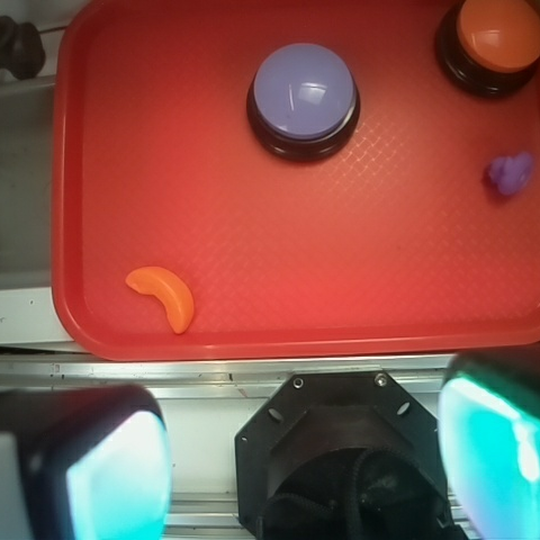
To fit around the purple toy, the fingers should spread 3.6 cm.
The orange button located at (498, 32) has a depth from the camera of 27.7 cm.
